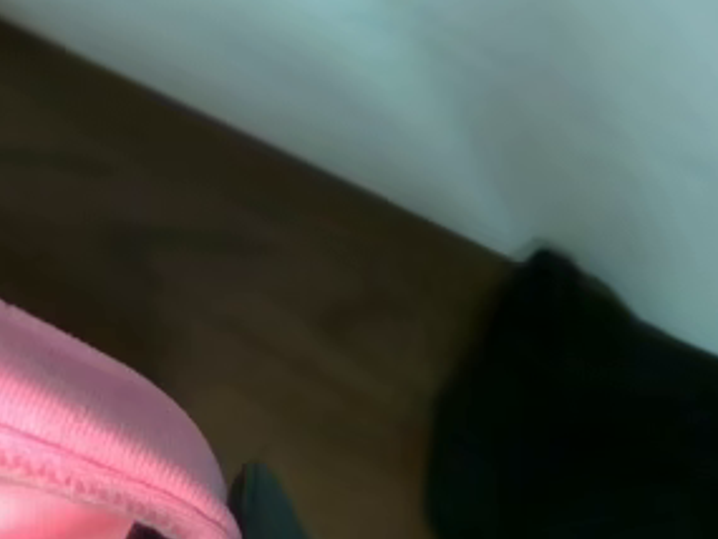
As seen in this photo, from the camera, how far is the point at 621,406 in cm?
50.3

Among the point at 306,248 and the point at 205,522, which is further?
the point at 306,248

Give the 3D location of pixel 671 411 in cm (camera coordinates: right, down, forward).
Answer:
(17.8, 8.2, 51.6)

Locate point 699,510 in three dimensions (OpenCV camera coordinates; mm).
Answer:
(183, 132, 493)

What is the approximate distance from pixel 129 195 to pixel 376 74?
16.8 cm

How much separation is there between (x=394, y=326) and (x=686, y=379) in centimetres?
17.7

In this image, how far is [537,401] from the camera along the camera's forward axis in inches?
19.04

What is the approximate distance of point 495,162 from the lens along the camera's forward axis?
0.479m

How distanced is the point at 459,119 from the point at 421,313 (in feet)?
0.421

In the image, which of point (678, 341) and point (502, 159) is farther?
point (678, 341)

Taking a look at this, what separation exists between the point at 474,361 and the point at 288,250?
130mm

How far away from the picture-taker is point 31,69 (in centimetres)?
50.2

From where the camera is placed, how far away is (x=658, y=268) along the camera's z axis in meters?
0.515

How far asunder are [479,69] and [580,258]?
0.160 metres

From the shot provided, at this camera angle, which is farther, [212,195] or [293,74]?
[212,195]

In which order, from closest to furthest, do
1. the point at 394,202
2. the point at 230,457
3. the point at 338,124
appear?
the point at 230,457, the point at 338,124, the point at 394,202

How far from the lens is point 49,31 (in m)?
0.504

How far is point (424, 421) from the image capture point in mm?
498

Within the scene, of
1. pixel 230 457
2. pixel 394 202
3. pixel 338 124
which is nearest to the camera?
pixel 230 457

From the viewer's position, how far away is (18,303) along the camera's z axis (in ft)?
1.457

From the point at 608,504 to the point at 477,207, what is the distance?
0.182 m

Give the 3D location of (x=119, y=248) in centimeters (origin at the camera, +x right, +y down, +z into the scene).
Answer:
(-14.4, -1.3, 47.6)

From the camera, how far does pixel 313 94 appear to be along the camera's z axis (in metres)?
0.478
